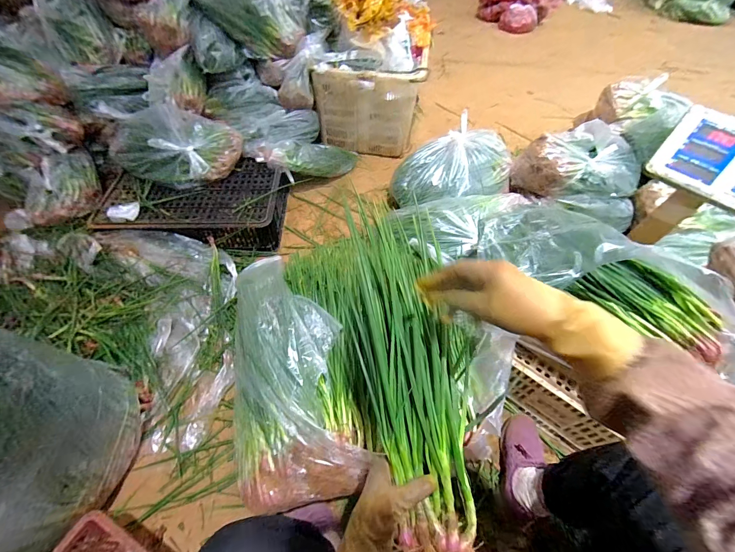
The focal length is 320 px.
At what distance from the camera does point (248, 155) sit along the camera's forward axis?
118.5cm

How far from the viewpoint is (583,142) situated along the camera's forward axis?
1057 millimetres

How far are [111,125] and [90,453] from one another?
114.9cm

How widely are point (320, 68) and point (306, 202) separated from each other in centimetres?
50.0

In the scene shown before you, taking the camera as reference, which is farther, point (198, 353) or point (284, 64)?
point (284, 64)

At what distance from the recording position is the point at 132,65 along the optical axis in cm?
111.9

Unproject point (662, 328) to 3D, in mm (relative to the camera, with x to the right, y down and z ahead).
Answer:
(539, 97, 582)

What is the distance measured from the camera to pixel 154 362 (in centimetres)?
82.4

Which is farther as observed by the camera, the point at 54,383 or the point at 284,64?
the point at 284,64

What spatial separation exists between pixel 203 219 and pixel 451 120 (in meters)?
1.369

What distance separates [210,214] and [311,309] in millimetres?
632

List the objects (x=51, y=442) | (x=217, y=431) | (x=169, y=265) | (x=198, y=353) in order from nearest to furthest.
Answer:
1. (x=51, y=442)
2. (x=217, y=431)
3. (x=198, y=353)
4. (x=169, y=265)

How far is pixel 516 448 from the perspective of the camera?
2.366 ft

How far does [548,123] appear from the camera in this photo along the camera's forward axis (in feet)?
5.832

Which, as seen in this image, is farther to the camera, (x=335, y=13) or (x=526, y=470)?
(x=335, y=13)

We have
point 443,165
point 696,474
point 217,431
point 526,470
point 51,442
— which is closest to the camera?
point 696,474

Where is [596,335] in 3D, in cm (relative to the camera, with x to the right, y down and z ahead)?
(18.4, 4.8, 25.6)

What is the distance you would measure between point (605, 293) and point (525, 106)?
161.2cm

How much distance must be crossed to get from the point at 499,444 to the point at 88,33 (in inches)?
71.16

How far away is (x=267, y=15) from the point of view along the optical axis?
1.070 meters

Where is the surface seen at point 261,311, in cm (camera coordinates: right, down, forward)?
(-22.5, 7.5, 67.3)

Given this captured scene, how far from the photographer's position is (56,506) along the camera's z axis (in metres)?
0.553

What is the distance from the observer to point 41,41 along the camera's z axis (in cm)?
106.4
